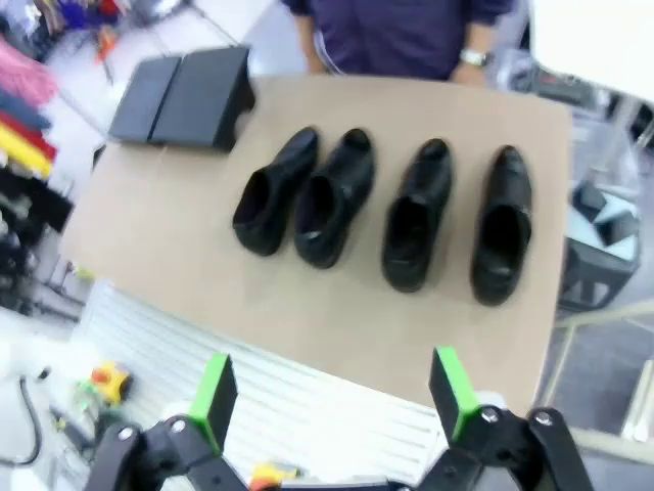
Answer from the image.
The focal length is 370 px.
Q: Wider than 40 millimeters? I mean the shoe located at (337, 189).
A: Yes.
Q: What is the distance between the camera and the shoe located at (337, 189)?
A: 559 millimeters.
